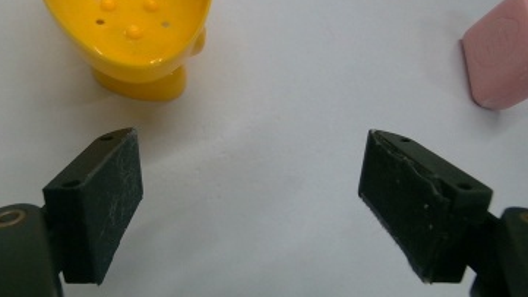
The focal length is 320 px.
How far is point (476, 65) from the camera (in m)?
0.24
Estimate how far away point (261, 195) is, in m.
0.16
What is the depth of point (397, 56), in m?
0.24
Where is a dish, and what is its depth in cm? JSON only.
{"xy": [133, 31], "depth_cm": 15.5}
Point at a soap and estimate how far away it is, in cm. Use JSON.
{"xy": [505, 50], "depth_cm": 21.9}
